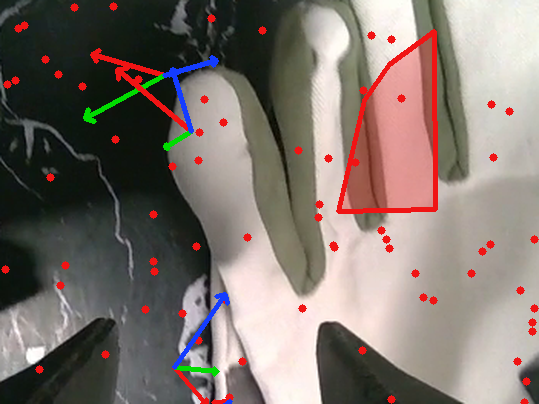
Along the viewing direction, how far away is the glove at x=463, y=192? ~20.7 centimeters.
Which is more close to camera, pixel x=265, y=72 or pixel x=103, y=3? Pixel x=103, y=3.
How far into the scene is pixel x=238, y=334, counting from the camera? ~19.0 centimeters.
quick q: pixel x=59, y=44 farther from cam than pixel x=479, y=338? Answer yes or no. No.
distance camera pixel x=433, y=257 ~21.7 centimeters.
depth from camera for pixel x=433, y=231 ~21.4 centimeters.
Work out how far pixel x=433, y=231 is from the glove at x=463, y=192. ~1.7 centimeters.
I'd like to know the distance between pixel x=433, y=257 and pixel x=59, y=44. ~14.3 centimeters.
